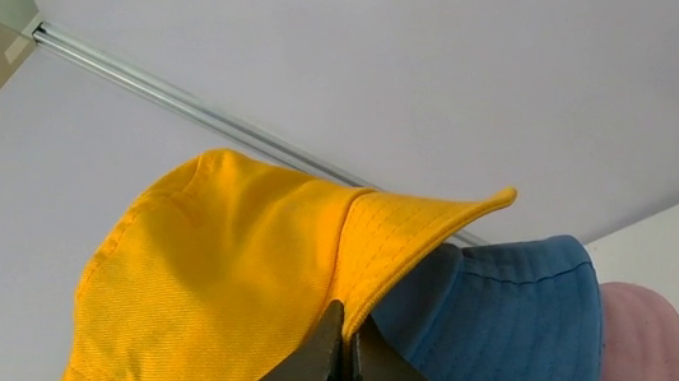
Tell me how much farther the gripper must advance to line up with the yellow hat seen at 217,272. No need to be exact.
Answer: 3 cm
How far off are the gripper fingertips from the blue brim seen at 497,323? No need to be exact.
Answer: 5 cm
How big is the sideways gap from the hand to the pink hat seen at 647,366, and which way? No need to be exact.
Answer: 10 cm to the right
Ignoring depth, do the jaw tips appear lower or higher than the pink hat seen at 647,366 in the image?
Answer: higher
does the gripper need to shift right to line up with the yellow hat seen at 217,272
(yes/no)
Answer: no
